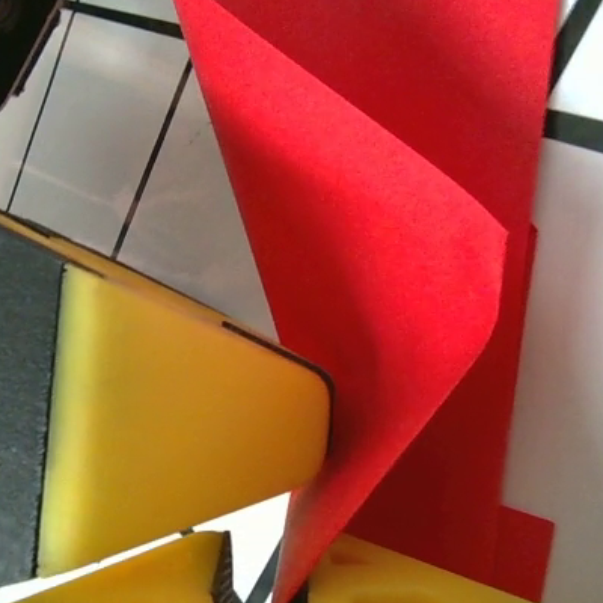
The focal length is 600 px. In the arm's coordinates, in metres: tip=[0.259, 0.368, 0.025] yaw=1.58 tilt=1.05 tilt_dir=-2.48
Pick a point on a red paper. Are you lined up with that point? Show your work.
Red paper: pixel (398, 243)
Where the gripper would land, going straight down: (261, 559)
Offset right in the picture ~ 0.027 m
Offset up in the picture ~ 0.045 m
Picture right, in the arm's axes = (cos(yaw), sin(yaw)) = (cos(1.58), sin(1.58)) = (-0.009, 1.000)
Picture up, in the arm's axes = (-sin(yaw), cos(yaw)) = (-1.000, -0.009)
Move = offset right * picture right + offset up * picture up = 0.027 * (-0.009, 1.000) + 0.045 * (-1.000, -0.009) = (-0.045, 0.027) m
Target = tip + move = (0.259, 0.368) + (-0.045, 0.027) = (0.214, 0.395) m
Distance to move = sqrt((-0.045)**2 + 0.027**2) = 0.052 m
Lined up (within 0.02 m)? 0.052 >= 0.02, so no
